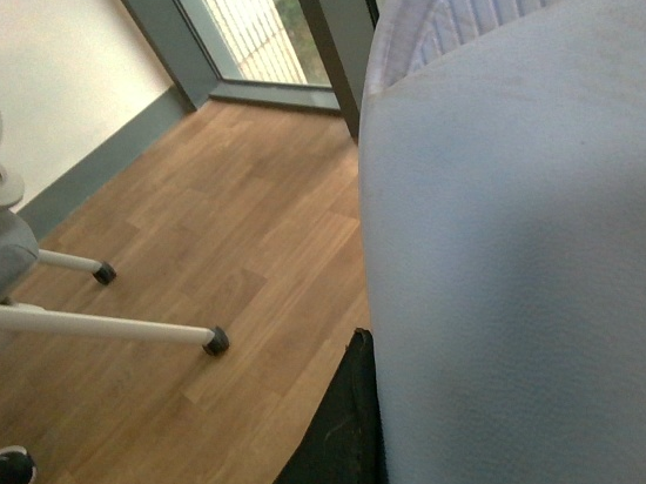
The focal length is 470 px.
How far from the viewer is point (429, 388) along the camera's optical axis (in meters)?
0.07

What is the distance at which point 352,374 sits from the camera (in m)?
0.07

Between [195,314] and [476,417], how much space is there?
36.32 inches

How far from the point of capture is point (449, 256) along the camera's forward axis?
0.07 meters

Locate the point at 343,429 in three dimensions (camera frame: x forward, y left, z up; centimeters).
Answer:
(6.7, -0.3, -2.7)

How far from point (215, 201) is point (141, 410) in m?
0.54

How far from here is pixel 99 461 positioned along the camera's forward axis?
80.3cm

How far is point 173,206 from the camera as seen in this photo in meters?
1.25

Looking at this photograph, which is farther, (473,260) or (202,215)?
(202,215)

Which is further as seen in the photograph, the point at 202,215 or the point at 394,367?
the point at 202,215

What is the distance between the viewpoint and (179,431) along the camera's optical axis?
0.78m

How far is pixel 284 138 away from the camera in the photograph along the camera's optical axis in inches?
50.77

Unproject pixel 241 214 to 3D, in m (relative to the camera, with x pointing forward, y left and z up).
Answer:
(1.115, 0.192, 0.065)

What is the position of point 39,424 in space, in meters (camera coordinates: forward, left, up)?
(0.907, 0.545, -0.351)

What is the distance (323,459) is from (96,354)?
104.5 centimetres

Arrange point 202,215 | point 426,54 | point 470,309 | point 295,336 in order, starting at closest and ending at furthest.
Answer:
1. point 470,309
2. point 426,54
3. point 295,336
4. point 202,215

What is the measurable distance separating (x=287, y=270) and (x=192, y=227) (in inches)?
13.36

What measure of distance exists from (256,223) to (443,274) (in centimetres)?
101.6

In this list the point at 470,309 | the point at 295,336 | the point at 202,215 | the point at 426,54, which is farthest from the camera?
the point at 202,215

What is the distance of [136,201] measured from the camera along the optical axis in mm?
1329

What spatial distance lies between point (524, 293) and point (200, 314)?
92.0 centimetres

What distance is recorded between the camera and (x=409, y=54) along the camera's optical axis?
0.294ft

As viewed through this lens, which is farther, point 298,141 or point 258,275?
point 298,141
